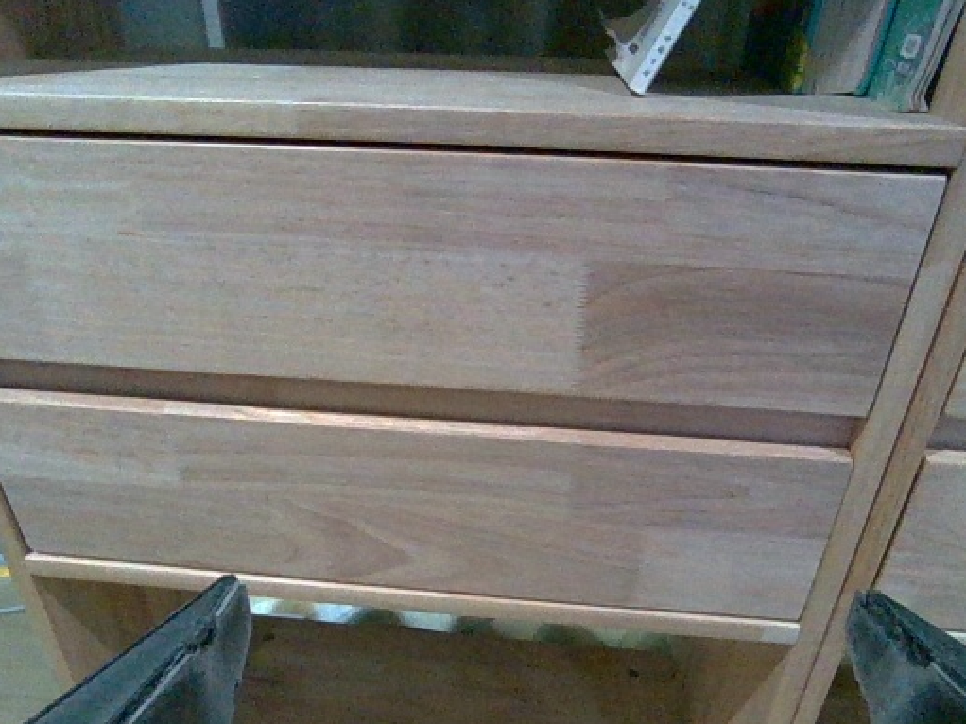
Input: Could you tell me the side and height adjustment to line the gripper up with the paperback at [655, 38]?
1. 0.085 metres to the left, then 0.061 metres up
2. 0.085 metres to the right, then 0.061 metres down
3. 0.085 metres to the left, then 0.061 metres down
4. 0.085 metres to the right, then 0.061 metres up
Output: 4. 0.085 metres to the right, then 0.061 metres up
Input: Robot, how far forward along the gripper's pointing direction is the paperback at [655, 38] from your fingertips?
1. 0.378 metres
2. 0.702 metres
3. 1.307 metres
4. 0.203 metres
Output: 1. 0.378 metres
